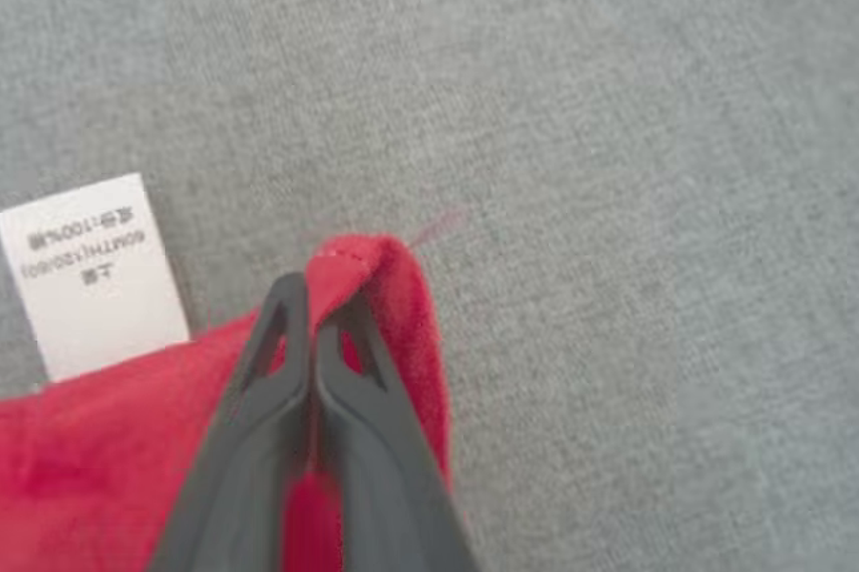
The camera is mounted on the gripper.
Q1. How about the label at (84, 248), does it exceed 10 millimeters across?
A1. yes

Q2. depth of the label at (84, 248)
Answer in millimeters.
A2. 136 millimeters

